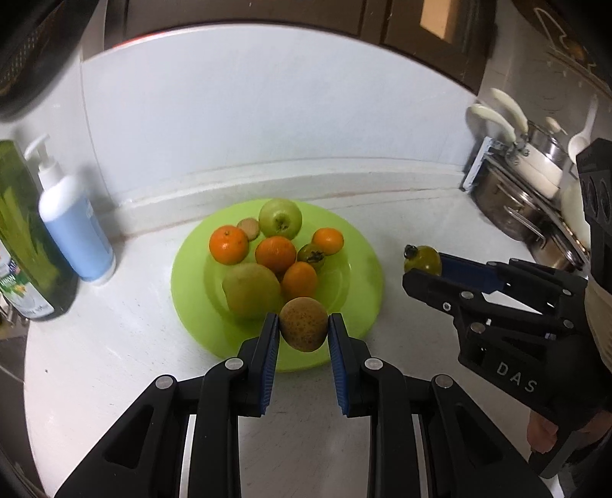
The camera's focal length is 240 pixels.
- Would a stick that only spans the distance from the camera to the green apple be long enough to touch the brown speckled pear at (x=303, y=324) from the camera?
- yes
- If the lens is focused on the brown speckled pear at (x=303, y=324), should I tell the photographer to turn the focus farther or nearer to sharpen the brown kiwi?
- farther
